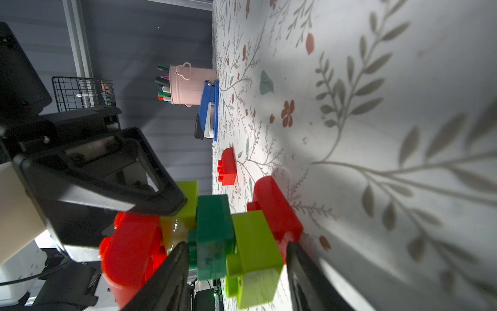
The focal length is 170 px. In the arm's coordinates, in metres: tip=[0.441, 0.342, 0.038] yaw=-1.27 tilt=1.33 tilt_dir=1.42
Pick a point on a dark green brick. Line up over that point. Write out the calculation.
Dark green brick: pixel (212, 220)
Where the gripper would land: (241, 252)
Offset right in the image ~ -0.004 m
Offset up in the image ~ 0.016 m
Image right, in the arm's axes = (cos(yaw), sin(yaw)) = (cos(-1.27), sin(-1.27)) = (0.296, -0.955)
Image up, in the arm's axes = (-sin(yaw), cos(yaw)) = (0.955, 0.296)
Move = offset right * image right + offset up * image up = -0.004 * (0.296, -0.955) + 0.016 * (0.955, 0.296) = (0.014, 0.009) m
Goal = tip + move = (0.441, 0.342) + (0.014, 0.009) = (0.455, 0.351) m
Length of the move = sqrt(0.014**2 + 0.009**2) = 0.017 m
Lined up before the move (within 0.02 m)? 0.017 < 0.02, so yes
